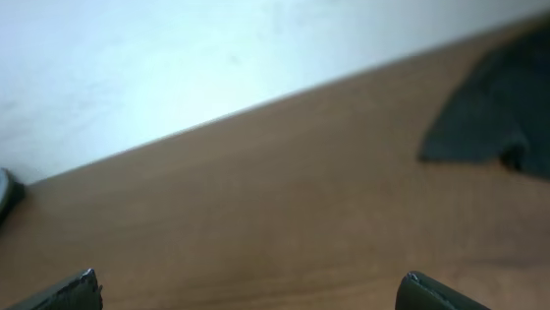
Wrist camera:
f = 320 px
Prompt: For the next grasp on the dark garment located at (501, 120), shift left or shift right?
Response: right

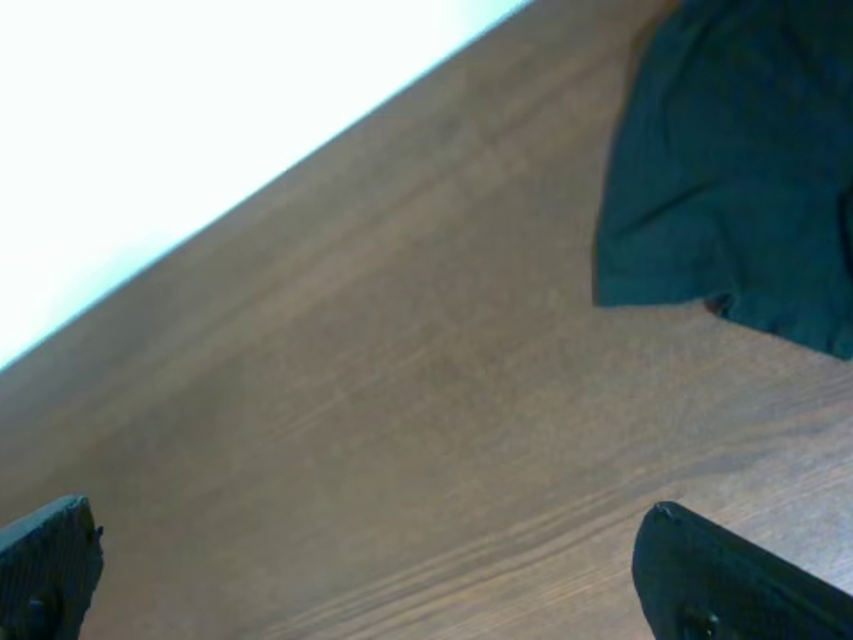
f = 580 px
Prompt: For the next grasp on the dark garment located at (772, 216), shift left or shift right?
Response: right

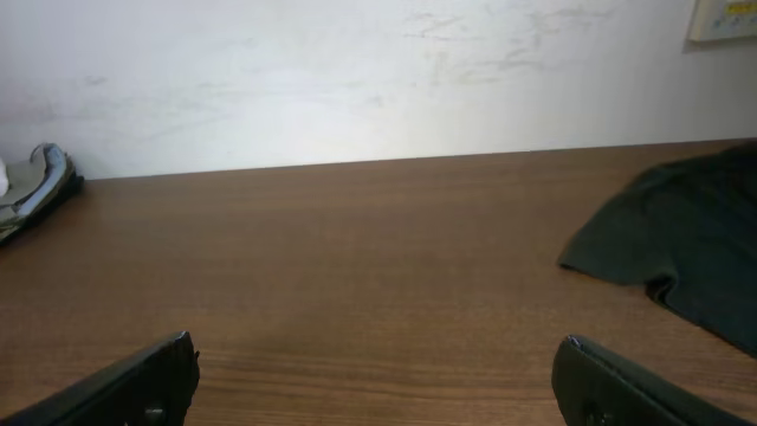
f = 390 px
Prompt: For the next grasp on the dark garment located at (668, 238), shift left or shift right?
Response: right

